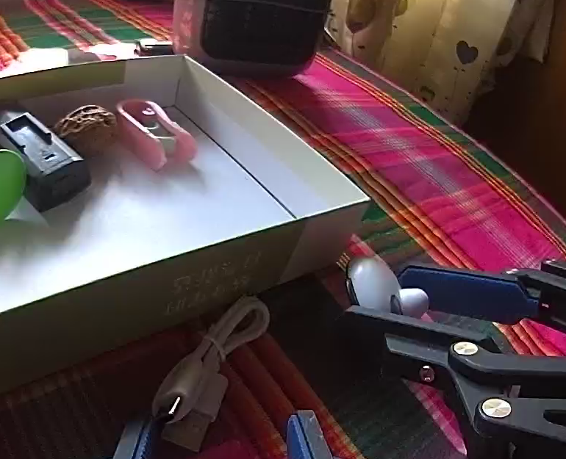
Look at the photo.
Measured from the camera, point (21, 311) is 9 cm away.
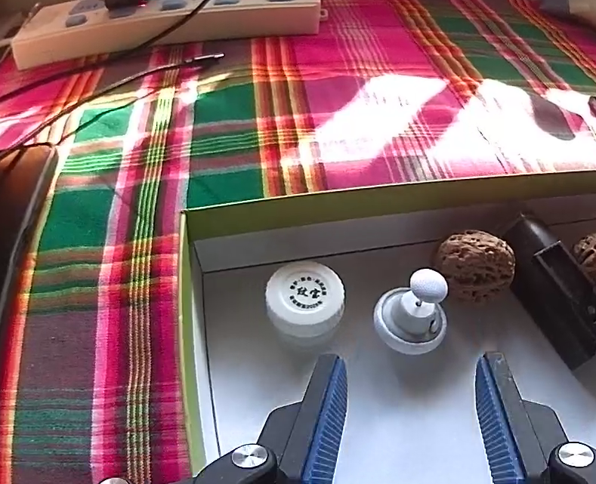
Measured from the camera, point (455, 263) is 16 cm away.
